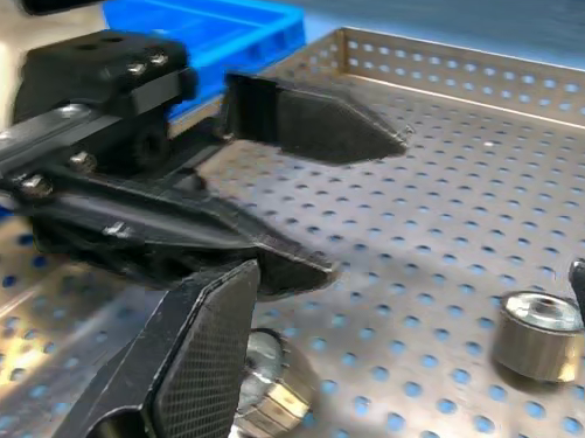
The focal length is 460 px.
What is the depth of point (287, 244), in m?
0.11
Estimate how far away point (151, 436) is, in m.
0.06
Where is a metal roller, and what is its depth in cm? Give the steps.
Location: (538, 342)
Edges: (532, 379), (548, 294)
Size in pixels = sqrt((548 - 532)**2 + (379 - 294)**2) = 86 px
True size ~ 3.3 cm
Distance = focal length * true size / size in pixels = 460 * 3.3 / 86 = 17.7 cm
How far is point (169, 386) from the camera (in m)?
0.06
